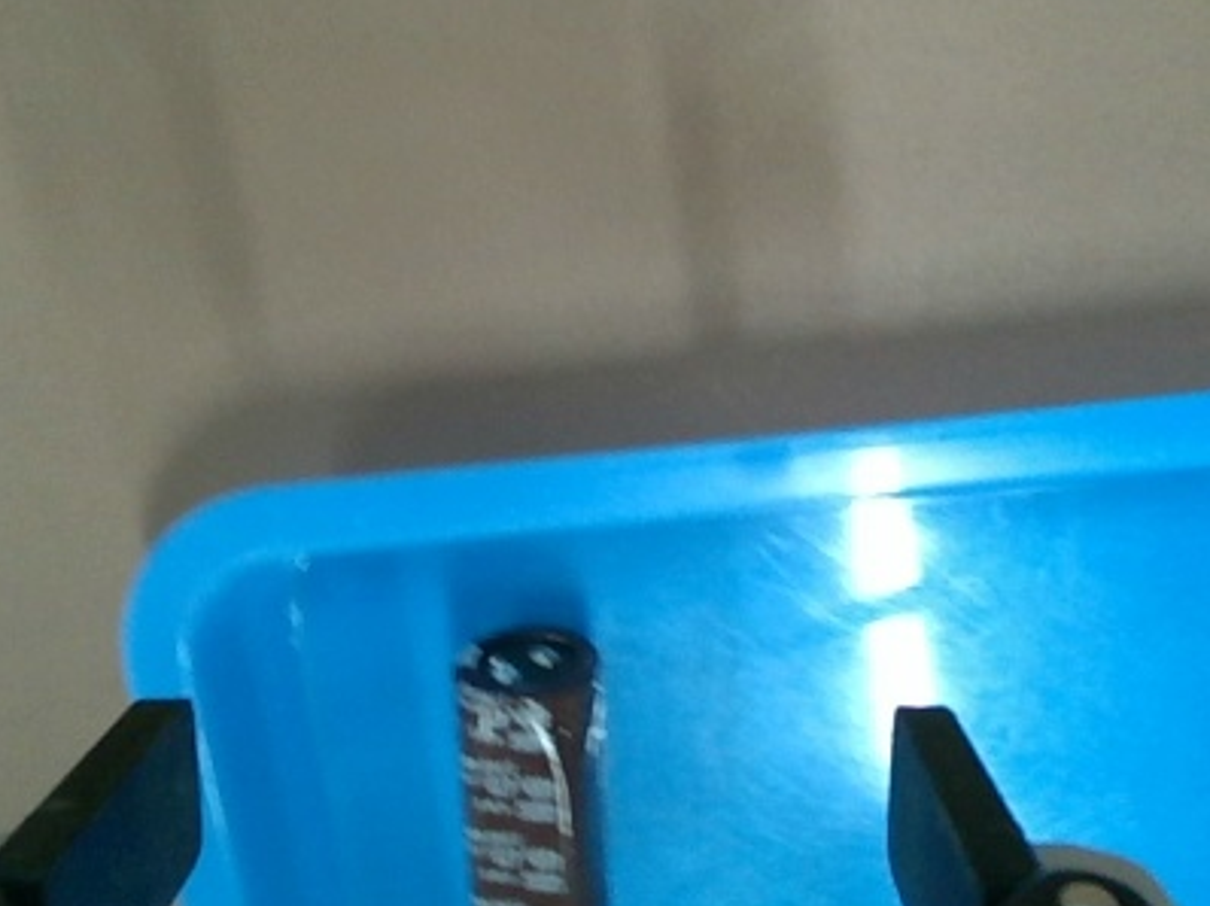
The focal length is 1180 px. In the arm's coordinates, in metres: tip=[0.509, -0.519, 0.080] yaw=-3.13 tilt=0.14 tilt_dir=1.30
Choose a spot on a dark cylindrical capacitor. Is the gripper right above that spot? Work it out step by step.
Dark cylindrical capacitor: at (530, 691)
Where the gripper would land: (584, 529)
Error right in the picture ≈ -0.009 m
Error up in the picture ≈ -0.023 m
Picture right, in the arm's axes = (cos(yaw), sin(yaw)) = (cos(-3.13), sin(-3.13)) = (-1.000, -0.012)
Picture up, in the arm's axes = (-sin(yaw), cos(yaw)) = (0.012, -1.000)
Move = error right * picture right + error up * picture up = -0.009 * (-1.000, -0.012) + (-0.023) * (0.012, -1.000) = (0.009, 0.023) m
Target = tip + move = (0.509, -0.519) + (0.009, 0.023) = (0.518, -0.496) m
Length of the move = sqrt(0.009^2 + 0.023^2) = 0.025 m
Lined up (within 0.02 m)? 0.025 >= 0.02, so no
